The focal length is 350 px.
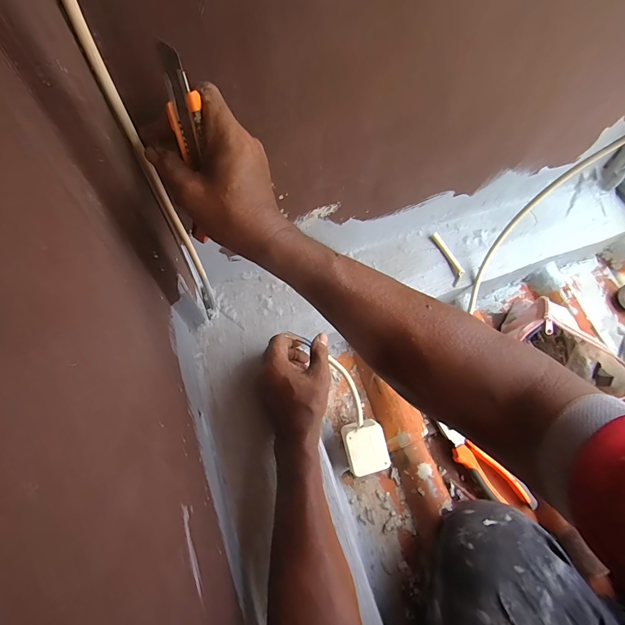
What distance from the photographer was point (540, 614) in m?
0.365

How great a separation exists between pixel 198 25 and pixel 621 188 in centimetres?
78.7

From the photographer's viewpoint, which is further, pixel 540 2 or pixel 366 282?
pixel 540 2

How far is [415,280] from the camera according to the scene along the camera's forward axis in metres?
0.597

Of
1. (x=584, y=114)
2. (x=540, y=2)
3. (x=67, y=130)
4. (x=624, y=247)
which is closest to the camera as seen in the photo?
(x=67, y=130)

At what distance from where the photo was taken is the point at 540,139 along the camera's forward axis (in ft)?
1.819

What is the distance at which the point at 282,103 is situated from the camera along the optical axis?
1.166ft

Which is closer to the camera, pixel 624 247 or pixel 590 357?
pixel 590 357

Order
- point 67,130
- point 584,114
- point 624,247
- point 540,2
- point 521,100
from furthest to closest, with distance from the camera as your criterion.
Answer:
1. point 624,247
2. point 584,114
3. point 521,100
4. point 540,2
5. point 67,130

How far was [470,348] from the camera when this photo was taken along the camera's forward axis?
271mm

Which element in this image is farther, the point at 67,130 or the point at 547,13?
the point at 547,13

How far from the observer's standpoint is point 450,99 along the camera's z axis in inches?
18.27

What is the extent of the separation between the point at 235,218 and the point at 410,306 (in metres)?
0.160

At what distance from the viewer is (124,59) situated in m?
0.279

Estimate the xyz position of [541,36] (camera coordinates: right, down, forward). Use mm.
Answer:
(278, -334, 424)

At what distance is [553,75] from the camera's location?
470 mm

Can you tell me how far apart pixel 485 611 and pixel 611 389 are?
392 mm

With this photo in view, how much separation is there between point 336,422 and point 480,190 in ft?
1.501

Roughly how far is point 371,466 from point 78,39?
1.804 feet

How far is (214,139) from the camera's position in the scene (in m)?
0.275

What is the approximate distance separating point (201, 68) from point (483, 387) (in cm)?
35.4

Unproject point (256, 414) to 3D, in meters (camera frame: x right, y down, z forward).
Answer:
(-0.081, 0.148, 0.505)

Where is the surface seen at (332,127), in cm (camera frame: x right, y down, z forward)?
(2.3, -21.0, 39.7)
